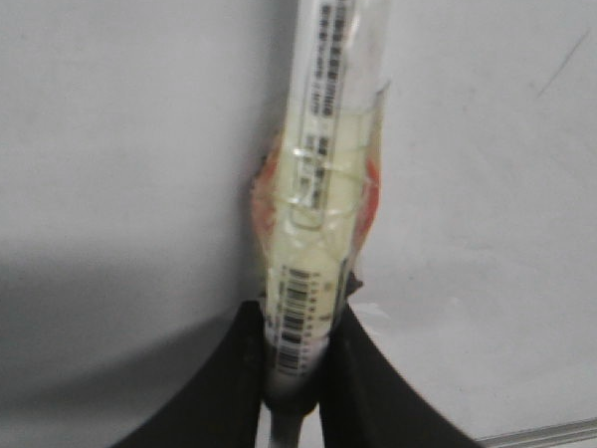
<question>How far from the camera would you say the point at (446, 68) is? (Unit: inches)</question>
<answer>about 4.3 inches</answer>
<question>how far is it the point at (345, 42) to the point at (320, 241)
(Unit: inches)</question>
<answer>about 1.4 inches</answer>
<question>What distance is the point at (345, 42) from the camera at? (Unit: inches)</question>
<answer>about 3.0 inches</answer>
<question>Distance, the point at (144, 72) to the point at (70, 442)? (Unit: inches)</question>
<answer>about 4.2 inches</answer>
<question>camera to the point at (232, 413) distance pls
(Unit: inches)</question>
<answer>about 2.8 inches</answer>
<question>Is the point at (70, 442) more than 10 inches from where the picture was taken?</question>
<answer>no</answer>
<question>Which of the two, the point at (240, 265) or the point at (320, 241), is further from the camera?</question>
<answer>the point at (240, 265)</answer>
